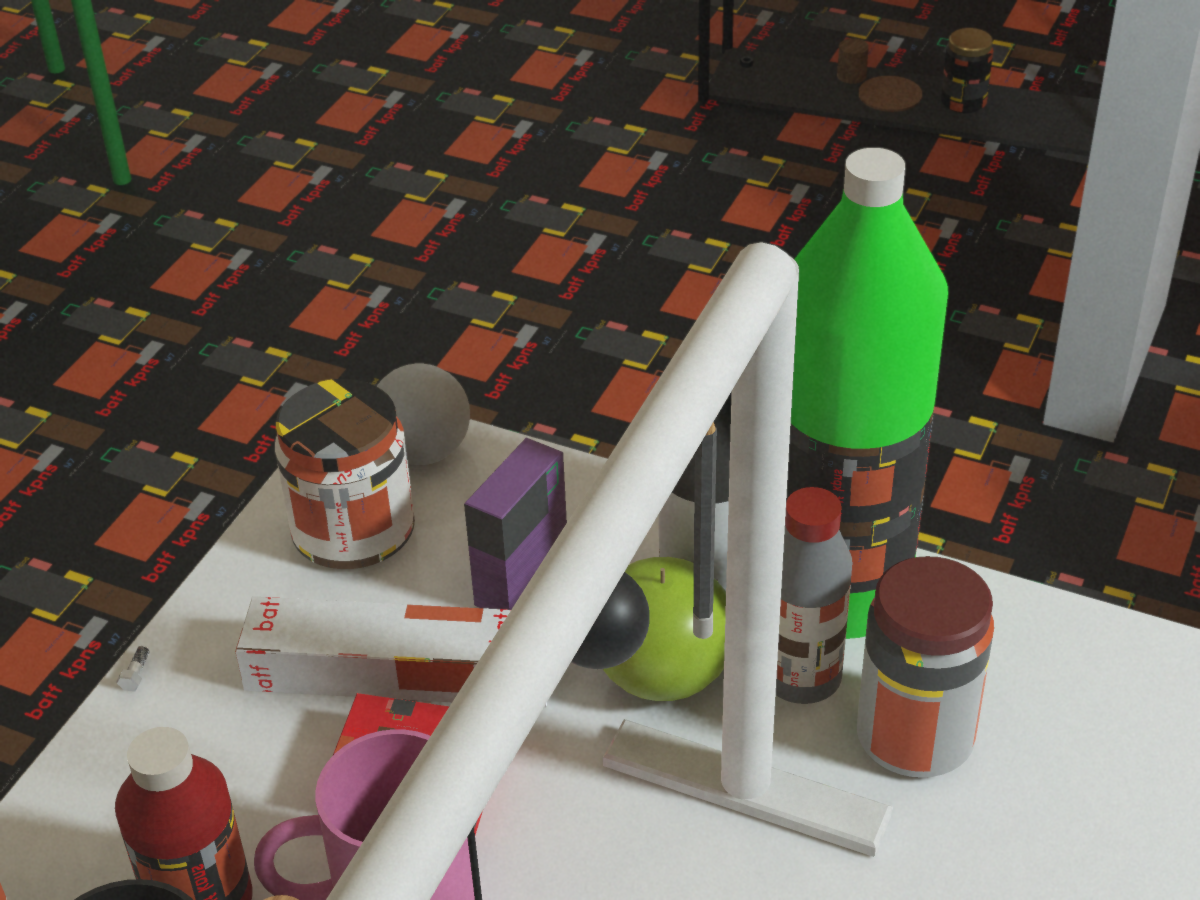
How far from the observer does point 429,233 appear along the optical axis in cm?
291.2

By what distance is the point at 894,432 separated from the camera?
3.446 feet

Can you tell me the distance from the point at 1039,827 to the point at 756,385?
1.151 ft

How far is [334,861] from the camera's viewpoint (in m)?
0.967

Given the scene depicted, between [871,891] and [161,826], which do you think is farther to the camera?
[871,891]

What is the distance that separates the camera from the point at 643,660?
1079 mm

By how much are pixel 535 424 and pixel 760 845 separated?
5.137 feet

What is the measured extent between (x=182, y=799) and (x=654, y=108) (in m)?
2.336

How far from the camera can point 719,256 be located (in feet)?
9.354

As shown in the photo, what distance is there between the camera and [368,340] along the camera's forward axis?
272.7cm

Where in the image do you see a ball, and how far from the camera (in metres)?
(428, 411), 1.237 metres

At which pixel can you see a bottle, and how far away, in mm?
(180, 820), 954 mm

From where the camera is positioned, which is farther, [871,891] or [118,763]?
[118,763]

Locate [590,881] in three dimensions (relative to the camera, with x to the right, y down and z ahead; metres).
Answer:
(-0.005, 0.232, 1.035)

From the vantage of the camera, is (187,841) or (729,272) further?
(187,841)

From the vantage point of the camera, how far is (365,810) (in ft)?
3.354

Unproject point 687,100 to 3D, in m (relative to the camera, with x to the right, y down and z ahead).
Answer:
(0.144, -0.574, 3.167)

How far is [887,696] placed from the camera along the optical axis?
1041 mm

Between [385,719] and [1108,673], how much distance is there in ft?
1.388
